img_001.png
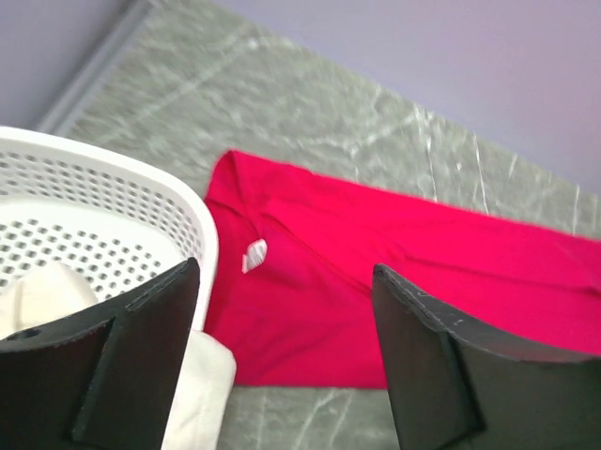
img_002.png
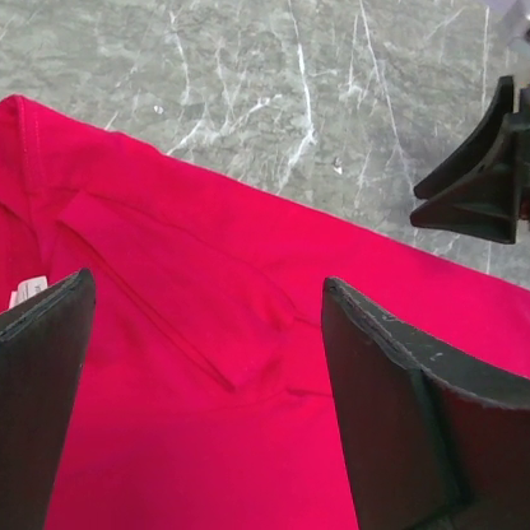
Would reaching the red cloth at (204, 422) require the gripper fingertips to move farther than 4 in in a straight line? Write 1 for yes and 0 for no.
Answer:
1
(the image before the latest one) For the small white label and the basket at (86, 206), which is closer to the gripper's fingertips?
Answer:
the small white label
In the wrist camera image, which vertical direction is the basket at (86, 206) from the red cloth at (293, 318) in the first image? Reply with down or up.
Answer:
up
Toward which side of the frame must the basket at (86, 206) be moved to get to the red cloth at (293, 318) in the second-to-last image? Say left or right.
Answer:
right
